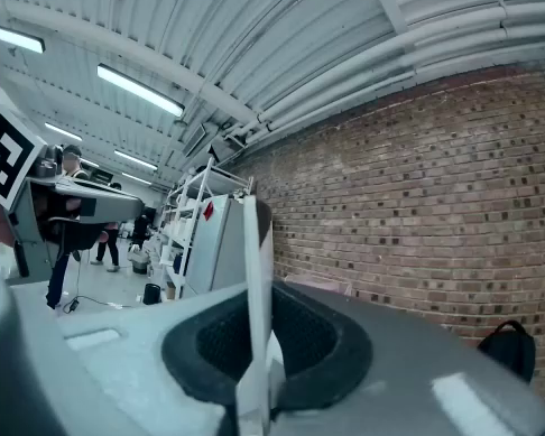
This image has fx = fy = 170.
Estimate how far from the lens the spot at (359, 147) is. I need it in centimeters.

~121.4 centimeters

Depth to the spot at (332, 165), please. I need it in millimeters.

~1376 millimeters

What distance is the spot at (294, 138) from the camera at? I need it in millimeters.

~1848 millimeters

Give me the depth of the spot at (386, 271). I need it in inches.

~36.0 inches

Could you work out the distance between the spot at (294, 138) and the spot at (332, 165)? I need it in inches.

~28.5 inches

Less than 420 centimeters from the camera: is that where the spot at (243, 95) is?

Yep

